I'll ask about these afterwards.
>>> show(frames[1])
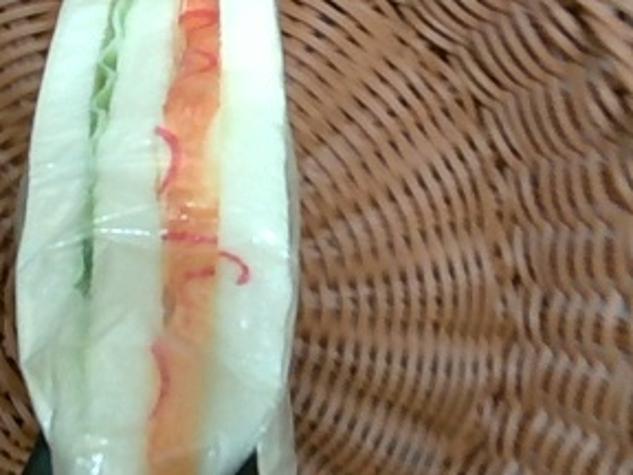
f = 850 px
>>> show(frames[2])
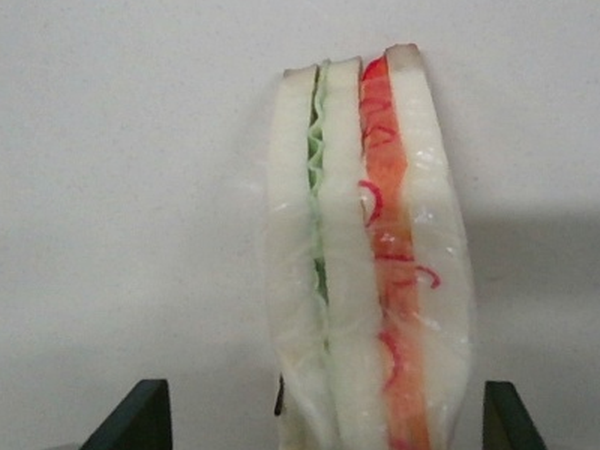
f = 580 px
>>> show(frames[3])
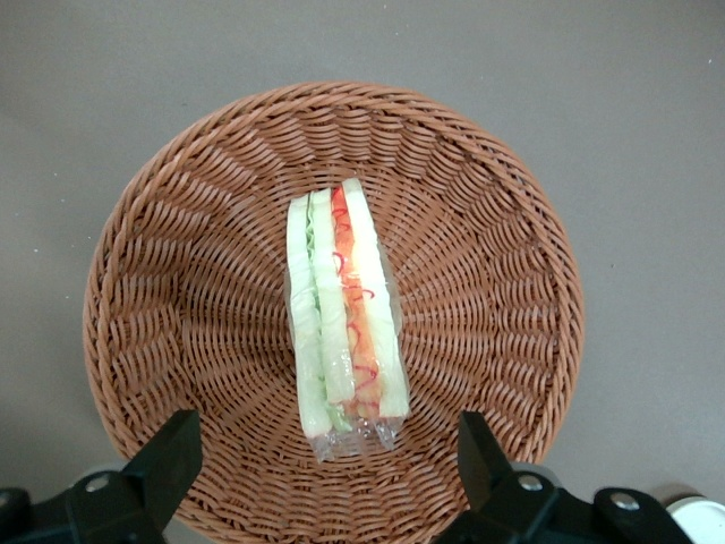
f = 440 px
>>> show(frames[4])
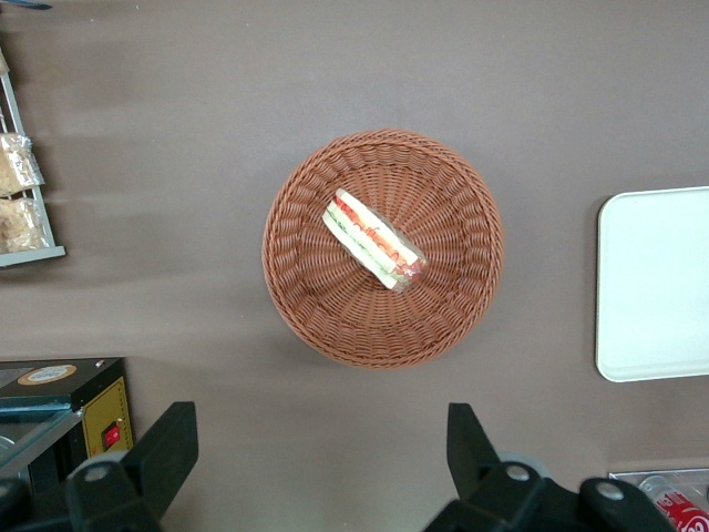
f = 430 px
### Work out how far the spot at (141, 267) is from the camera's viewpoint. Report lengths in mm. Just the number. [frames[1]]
139

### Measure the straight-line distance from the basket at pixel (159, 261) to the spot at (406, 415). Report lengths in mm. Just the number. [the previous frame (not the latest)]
181

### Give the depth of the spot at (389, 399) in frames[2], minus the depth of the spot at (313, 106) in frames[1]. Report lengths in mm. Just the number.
-91

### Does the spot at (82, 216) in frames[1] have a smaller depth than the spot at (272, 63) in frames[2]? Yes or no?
Yes.

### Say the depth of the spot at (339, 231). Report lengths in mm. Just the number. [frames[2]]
151

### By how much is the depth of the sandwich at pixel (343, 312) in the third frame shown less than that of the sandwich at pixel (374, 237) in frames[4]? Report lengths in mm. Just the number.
267

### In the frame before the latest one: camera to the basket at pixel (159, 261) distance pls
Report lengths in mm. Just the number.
271

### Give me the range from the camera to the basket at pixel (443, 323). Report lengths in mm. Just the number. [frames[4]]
562

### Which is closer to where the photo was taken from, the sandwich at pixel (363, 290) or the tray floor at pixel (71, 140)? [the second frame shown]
sandwich

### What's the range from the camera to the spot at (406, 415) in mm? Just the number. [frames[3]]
188

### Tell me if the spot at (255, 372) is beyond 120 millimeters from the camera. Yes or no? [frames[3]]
Yes.

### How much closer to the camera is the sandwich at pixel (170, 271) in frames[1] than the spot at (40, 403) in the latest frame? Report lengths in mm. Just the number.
333

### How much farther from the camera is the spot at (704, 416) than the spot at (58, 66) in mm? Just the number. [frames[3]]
57

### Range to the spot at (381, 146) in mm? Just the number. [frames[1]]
237

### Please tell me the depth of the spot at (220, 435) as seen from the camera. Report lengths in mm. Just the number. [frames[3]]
298

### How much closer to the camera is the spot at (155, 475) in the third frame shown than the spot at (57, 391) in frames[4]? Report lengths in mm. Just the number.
367

